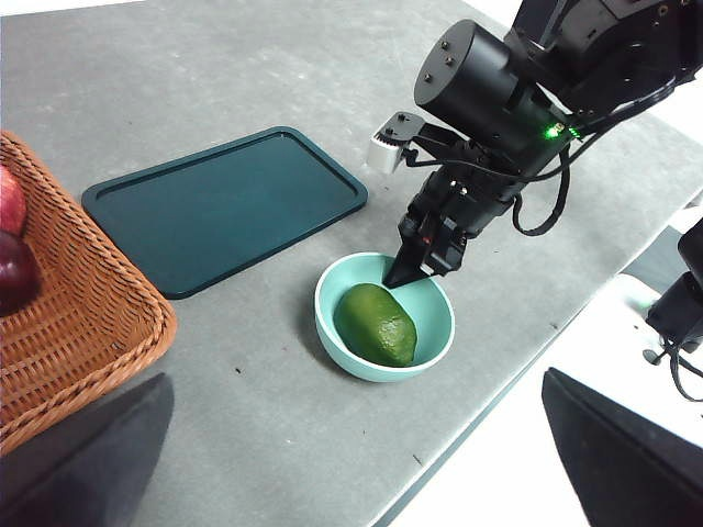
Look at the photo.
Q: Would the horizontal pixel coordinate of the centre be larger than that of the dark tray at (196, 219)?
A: yes
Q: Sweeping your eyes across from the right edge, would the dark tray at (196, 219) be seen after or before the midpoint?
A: after
